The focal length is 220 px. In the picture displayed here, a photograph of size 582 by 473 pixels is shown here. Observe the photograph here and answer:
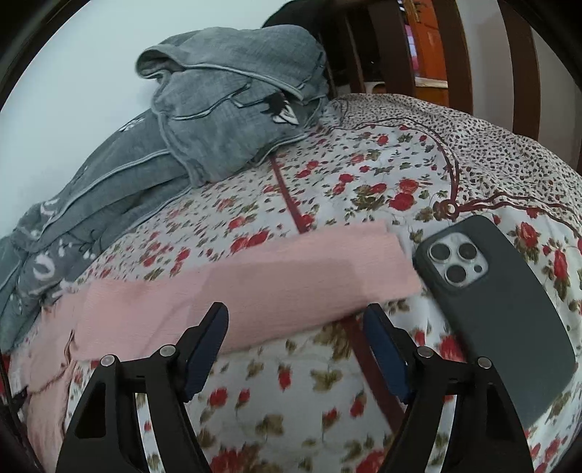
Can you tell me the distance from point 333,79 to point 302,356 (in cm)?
58.2

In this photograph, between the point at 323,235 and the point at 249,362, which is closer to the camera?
the point at 249,362

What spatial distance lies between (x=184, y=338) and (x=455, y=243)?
0.164 metres

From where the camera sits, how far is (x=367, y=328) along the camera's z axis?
0.102 metres

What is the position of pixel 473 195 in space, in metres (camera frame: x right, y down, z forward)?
(0.151, -0.045, 0.143)

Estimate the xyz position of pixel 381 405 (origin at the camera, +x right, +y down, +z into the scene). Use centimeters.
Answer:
(3.8, 7.0, 7.7)

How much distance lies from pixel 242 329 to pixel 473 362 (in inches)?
5.42

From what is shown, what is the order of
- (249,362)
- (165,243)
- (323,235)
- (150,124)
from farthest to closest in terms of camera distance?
(150,124), (165,243), (323,235), (249,362)

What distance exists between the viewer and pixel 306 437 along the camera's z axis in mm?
74

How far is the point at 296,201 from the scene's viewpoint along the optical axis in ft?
0.775

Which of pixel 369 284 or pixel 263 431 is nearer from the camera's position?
pixel 263 431

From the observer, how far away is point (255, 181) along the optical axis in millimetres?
314

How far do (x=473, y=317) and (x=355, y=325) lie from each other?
70 millimetres

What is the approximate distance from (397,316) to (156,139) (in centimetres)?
43.3

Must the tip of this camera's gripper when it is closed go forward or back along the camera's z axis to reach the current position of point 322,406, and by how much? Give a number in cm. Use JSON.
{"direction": "back", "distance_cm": 4.4}

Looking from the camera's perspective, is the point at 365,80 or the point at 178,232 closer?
the point at 178,232

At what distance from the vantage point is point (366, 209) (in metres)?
0.186

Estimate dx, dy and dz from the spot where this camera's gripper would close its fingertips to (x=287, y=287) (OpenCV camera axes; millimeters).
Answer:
(-7, -10, 19)

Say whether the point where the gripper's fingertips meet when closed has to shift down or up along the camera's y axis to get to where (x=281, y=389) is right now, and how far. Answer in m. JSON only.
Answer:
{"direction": "down", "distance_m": 0.034}

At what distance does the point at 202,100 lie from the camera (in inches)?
11.19

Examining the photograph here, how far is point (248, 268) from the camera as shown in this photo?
0.580 feet

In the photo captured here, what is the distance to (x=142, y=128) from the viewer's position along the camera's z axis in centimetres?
31.2

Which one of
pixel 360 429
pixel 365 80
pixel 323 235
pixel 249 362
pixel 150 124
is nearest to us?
pixel 360 429

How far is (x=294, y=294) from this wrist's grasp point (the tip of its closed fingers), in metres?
0.014

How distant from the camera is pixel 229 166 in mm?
348

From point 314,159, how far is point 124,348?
333mm

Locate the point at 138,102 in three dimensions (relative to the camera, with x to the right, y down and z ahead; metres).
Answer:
(-0.491, -0.455, 0.461)
